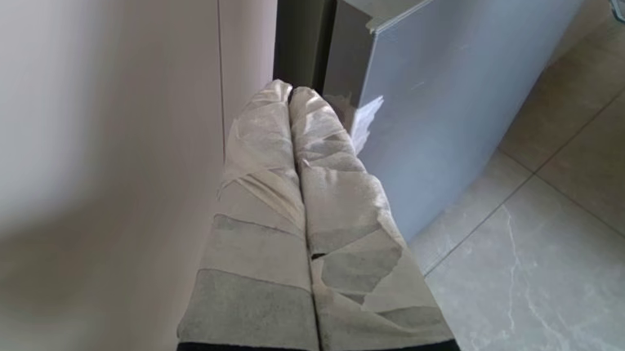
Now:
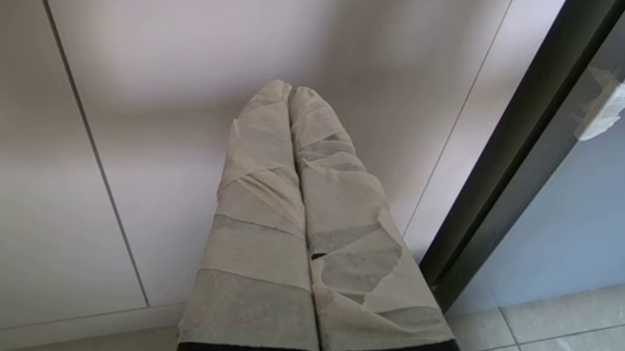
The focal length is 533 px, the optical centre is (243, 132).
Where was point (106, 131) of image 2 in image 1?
hidden
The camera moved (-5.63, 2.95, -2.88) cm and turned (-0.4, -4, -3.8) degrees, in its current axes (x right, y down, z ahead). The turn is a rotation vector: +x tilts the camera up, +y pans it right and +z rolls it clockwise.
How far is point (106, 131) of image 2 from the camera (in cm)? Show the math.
Same point in image 1: hidden, so can't triangulate
Estimated depth ≈ 57.6 cm
